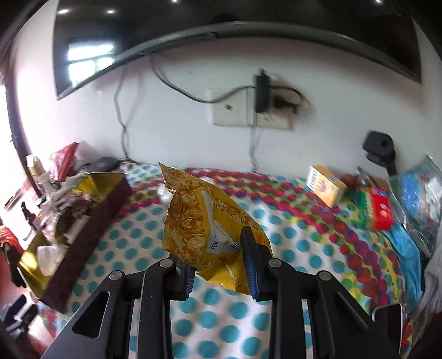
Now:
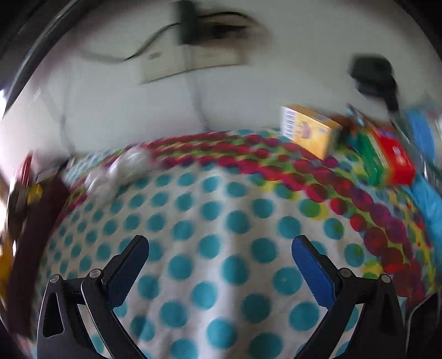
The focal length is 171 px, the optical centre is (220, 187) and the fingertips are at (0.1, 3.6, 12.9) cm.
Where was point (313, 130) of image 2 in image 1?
[327, 187]
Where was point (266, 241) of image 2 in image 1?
[290, 251]
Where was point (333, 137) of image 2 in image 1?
[339, 194]
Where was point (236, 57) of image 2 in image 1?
[286, 124]
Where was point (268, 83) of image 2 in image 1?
[304, 146]
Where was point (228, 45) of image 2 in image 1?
[282, 115]
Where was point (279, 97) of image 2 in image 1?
[310, 157]
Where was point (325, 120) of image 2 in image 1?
[336, 181]
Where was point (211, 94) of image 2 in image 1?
[263, 146]
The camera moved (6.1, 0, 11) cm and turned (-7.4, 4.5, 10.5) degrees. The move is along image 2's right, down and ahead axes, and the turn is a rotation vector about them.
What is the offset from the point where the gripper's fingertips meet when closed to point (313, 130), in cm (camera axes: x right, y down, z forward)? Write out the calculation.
In image 1: (327, 187)
Lens distortion: too large to triangulate
Estimated depth ≈ 19.3 cm
Right of the camera ≈ 12.3 cm
Down from the camera ≈ -7.6 cm
From the fingertips = (right, down, depth) − fingertips = (12.3, -7.6, 19.3) − (0.1, 3.6, 12.9) = (12.2, -11.2, 6.4) cm
If I closed now, would that point be between the fingertips? no
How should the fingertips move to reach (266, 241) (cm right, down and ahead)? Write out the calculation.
In image 1: (290, 251)
Lens distortion: too large to triangulate
Estimated depth ≈ 13.9 cm
Right of the camera ≈ 4.0 cm
Down from the camera ≈ 4.7 cm
From the fingertips = (right, down, depth) − fingertips = (4.0, 4.7, 13.9) − (0.1, 3.6, 12.9) = (3.9, 1.1, 1.0) cm
If I closed now, would that point be between the fingertips? maybe
